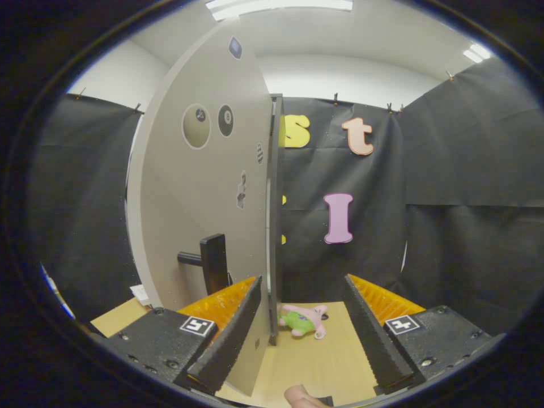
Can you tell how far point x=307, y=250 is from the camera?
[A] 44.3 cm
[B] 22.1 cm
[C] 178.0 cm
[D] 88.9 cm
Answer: D
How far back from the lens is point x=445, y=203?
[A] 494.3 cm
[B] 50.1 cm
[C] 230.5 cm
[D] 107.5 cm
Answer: B
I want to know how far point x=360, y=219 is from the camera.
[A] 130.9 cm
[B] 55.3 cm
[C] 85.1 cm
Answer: C
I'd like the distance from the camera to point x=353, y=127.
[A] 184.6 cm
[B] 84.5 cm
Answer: B
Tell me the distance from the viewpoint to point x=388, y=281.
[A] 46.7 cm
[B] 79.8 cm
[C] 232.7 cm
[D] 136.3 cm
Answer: B
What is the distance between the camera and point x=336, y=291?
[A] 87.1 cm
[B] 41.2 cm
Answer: A
